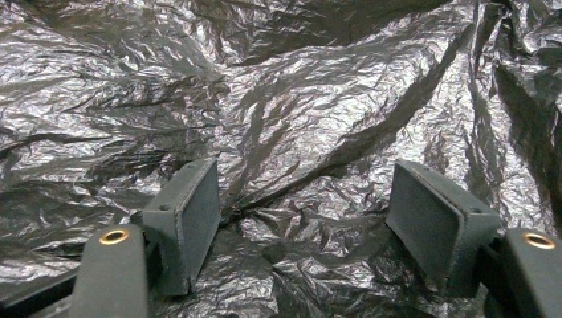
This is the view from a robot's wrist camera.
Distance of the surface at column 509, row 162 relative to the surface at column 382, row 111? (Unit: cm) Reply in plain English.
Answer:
Between the surface at column 382, row 111 and the surface at column 509, row 162, the distance is 5.5 centimeters.
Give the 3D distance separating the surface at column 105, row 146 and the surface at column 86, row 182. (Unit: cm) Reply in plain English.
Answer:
From the surface at column 105, row 146 to the surface at column 86, row 182 it is 1.6 centimeters.
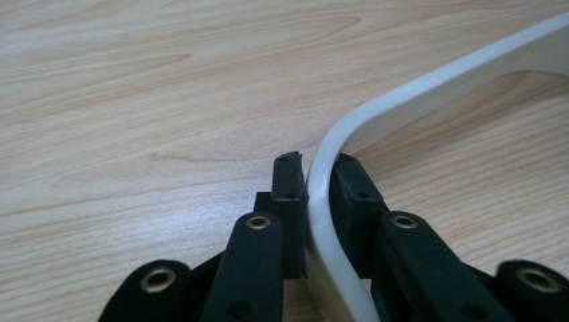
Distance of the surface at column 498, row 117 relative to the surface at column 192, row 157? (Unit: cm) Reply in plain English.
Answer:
Between the surface at column 192, row 157 and the surface at column 498, row 117, the distance is 14.2 centimeters.
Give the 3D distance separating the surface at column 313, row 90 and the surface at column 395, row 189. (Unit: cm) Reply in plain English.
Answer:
From the surface at column 313, row 90 to the surface at column 395, row 189 it is 6.1 centimeters.
